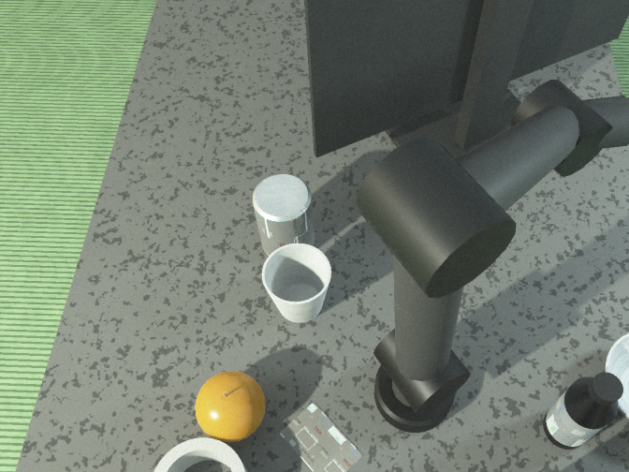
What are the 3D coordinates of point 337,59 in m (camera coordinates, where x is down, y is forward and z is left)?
(-0.202, 0.728, -0.026)

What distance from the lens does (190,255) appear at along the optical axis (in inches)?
35.01

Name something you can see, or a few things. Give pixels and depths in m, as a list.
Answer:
- can (284, 212): 0.788 m
- cup (297, 280): 0.849 m
- bottle (583, 410): 0.640 m

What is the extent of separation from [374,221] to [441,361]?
0.244 m

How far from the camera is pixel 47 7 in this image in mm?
2254

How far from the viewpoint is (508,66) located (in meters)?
0.842

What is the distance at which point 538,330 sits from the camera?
80.7cm

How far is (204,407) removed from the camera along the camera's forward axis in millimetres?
707

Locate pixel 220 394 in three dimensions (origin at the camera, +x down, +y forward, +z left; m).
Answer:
(0.174, 0.707, 0.103)

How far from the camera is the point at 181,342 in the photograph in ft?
2.693

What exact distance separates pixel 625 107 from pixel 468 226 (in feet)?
1.291

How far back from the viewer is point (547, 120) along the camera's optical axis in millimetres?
591

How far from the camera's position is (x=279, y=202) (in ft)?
2.610

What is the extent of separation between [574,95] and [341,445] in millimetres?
470

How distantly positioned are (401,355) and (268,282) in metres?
0.234

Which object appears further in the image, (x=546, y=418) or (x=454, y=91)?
(x=454, y=91)
